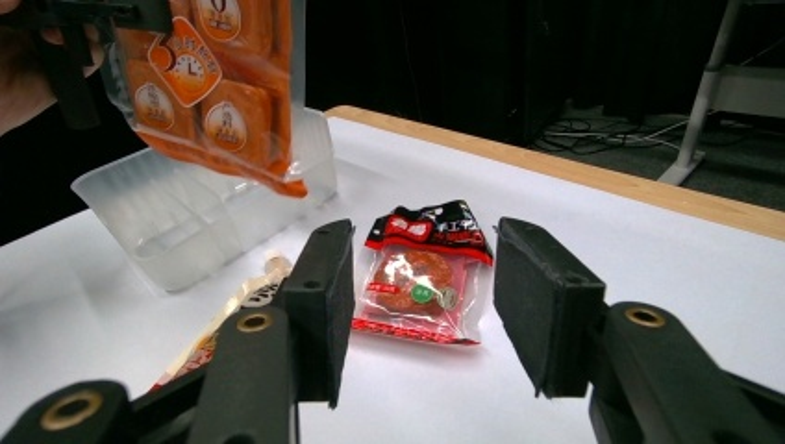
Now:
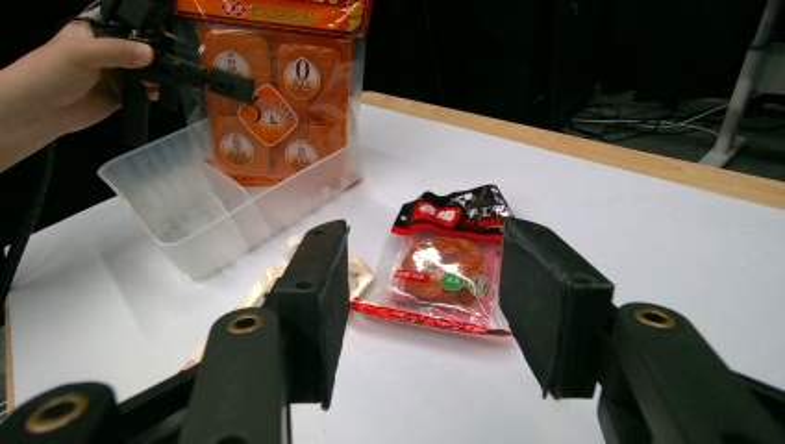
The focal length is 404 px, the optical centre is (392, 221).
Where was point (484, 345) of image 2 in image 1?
[450, 353]
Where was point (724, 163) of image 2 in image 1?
[684, 178]
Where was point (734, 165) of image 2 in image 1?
[693, 179]
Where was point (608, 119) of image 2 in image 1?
[579, 132]
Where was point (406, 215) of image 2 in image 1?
[379, 229]
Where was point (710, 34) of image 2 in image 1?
[670, 54]
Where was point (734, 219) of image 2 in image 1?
[680, 233]
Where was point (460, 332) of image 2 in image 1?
[427, 341]
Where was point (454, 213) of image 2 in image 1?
[425, 228]
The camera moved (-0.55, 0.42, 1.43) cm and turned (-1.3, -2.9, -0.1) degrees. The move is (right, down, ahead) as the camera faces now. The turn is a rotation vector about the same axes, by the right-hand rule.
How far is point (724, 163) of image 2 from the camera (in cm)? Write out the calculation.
Same point in image 1: (684, 178)
Lens distortion: small
Without the rotation = (684, 178) rotated by (1.3, 2.9, 0.1) degrees = (717, 167)
Disparity in x = 717 - 724 = -7 px, too small to triangulate
Depth by eye ≈ 142.0 cm
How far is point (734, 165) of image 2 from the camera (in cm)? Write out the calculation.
Same point in image 1: (693, 179)
Lens distortion: small
Without the rotation = (693, 179) rotated by (1.3, 2.9, 0.1) degrees = (727, 168)
Disparity in x = 727 - 734 = -7 px, too small to triangulate
Depth by eye ≈ 142.5 cm
